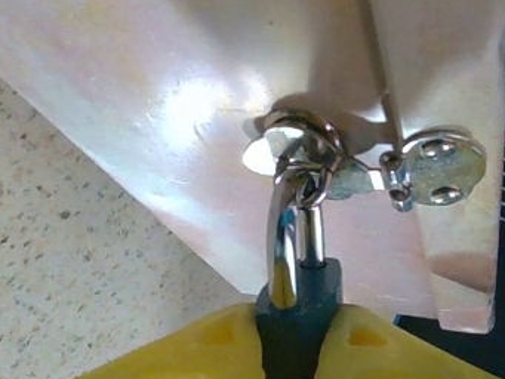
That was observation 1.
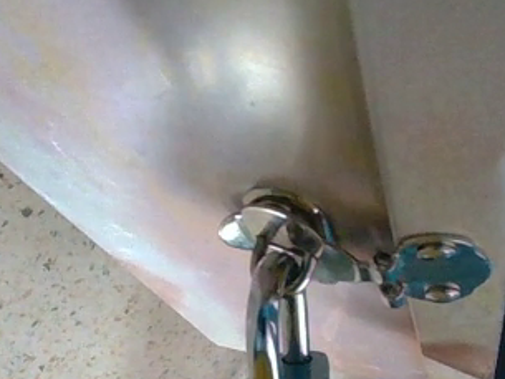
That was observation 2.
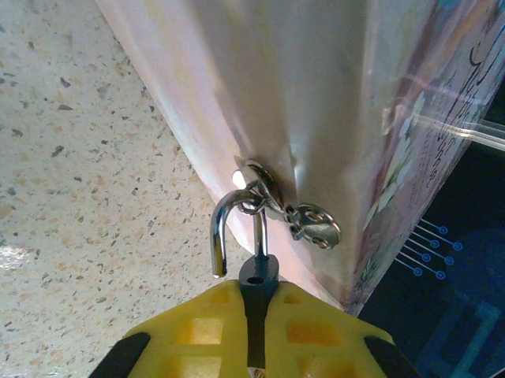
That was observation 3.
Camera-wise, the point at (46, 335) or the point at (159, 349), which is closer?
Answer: the point at (159, 349)
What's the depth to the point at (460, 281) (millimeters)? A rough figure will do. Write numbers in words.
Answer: six hundred twenty-nine millimetres
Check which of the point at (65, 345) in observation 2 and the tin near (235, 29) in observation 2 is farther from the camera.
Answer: the point at (65, 345) in observation 2
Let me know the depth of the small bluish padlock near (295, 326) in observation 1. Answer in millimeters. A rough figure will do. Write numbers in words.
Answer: eighty-one millimetres
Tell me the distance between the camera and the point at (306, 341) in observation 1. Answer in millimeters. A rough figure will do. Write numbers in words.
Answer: eighty-one millimetres
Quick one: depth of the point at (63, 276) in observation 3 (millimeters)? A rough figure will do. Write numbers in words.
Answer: one hundred twenty millimetres
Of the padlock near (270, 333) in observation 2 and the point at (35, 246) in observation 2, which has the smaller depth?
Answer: the padlock near (270, 333) in observation 2
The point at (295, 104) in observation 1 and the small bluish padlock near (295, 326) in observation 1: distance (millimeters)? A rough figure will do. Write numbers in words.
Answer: thirty-one millimetres
